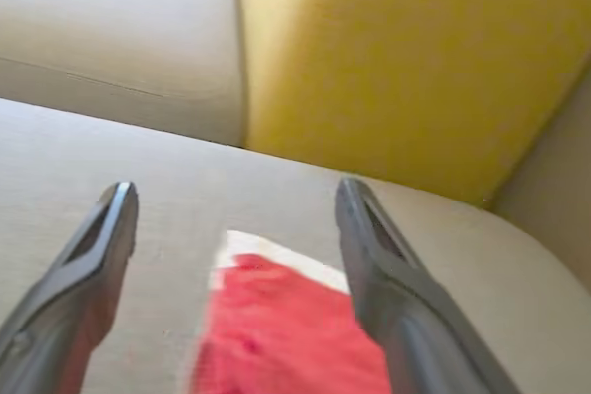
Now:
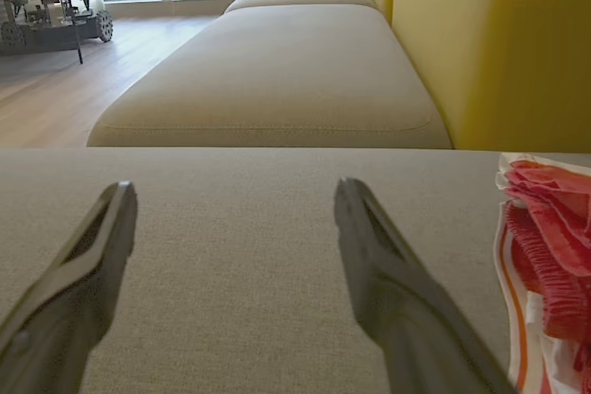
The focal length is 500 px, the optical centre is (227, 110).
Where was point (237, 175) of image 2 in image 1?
out of view
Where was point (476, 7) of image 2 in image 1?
out of view
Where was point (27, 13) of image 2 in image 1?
out of view
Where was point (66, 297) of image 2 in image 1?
on the gripper
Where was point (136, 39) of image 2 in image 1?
out of view
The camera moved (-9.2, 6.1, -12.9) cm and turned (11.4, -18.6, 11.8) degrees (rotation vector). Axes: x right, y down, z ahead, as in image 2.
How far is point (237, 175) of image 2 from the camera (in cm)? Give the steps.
Same point in image 1: out of view, so can't triangulate
Depth by eye ~ 46.3 cm
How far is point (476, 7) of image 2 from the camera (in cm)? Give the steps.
Same point in image 1: out of view, so can't triangulate
Depth by eye ~ 64.3 cm
